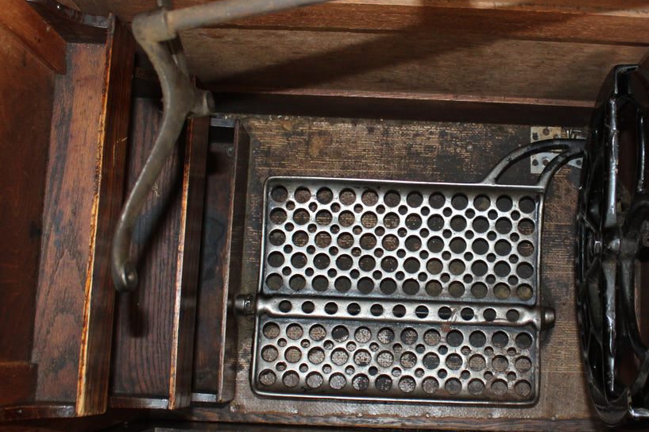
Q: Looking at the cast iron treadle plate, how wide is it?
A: 283 mm
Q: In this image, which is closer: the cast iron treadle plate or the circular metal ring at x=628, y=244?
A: the circular metal ring
